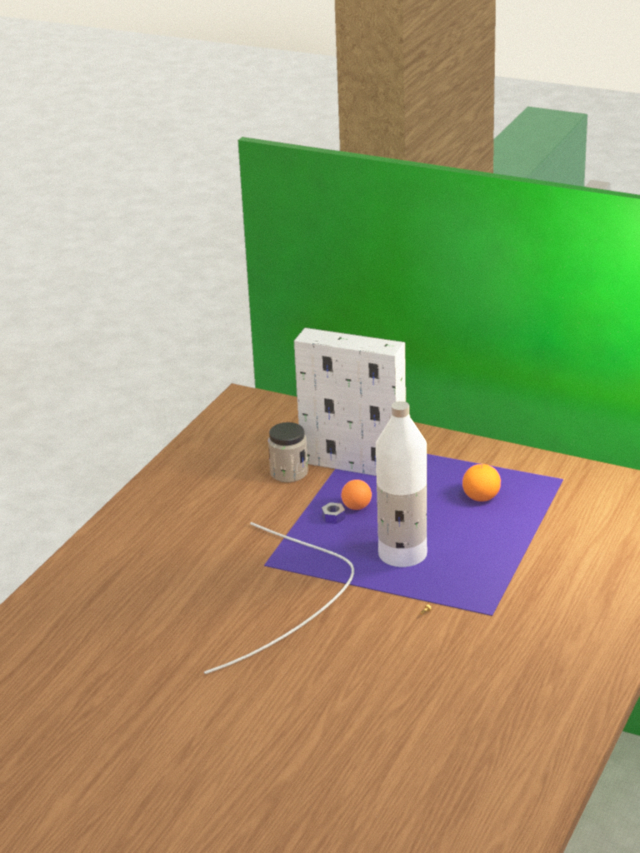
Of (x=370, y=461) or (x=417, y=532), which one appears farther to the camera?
(x=370, y=461)

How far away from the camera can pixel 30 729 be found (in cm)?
260.9

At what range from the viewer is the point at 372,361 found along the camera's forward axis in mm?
3063

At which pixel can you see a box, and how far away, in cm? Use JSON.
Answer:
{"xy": [347, 396], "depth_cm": 312.5}

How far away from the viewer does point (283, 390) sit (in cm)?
364.0

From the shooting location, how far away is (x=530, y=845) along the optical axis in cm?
235.2

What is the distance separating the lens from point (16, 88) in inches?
296.94

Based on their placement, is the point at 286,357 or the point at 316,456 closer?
the point at 316,456

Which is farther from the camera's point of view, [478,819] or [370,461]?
[370,461]

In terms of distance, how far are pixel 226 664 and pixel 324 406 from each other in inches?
25.19

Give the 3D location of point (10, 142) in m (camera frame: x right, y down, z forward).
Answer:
(-1.317, -1.208, 6.957)

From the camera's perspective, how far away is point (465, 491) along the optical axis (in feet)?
10.15

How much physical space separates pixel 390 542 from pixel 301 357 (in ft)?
1.40

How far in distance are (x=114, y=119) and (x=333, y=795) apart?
5.14m

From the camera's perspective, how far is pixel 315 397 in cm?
315.4

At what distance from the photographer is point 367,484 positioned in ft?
10.13

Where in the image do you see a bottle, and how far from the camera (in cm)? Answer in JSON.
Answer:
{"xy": [402, 490], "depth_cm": 285.2}

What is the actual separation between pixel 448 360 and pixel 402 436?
620 millimetres

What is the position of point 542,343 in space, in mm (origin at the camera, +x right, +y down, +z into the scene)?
(445, -166, 3279)
